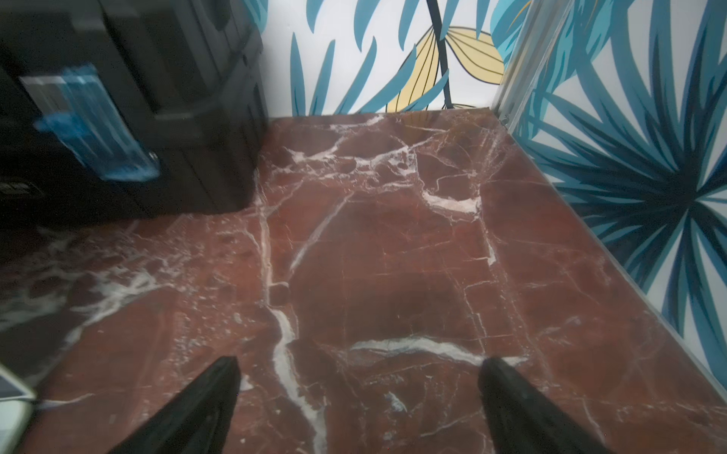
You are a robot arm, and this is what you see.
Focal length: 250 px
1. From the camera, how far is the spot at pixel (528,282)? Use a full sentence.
The distance between the lens and the spot at pixel (528,282) is 22.9 centimetres.
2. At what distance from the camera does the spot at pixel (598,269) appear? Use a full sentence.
Looking through the camera, the spot at pixel (598,269) is about 23.8 centimetres away.
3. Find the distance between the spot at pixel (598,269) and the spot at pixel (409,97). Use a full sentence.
Going straight from the spot at pixel (598,269) to the spot at pixel (409,97) covers 33.6 centimetres.
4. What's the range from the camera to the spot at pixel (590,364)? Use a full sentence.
The spot at pixel (590,364) is at a depth of 18.9 centimetres.
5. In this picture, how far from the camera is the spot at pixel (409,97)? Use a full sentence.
The spot at pixel (409,97) sits 43.0 centimetres from the camera.
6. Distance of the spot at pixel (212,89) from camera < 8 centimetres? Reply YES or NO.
NO.
